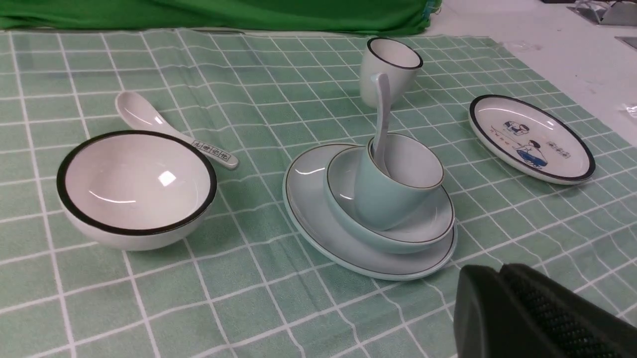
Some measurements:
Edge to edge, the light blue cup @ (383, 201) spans 8.8 cm.
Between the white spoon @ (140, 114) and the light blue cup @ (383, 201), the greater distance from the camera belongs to the white spoon.
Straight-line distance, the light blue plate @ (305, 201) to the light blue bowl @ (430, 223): 12.2 cm.
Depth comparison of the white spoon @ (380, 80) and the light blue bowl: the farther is the light blue bowl.
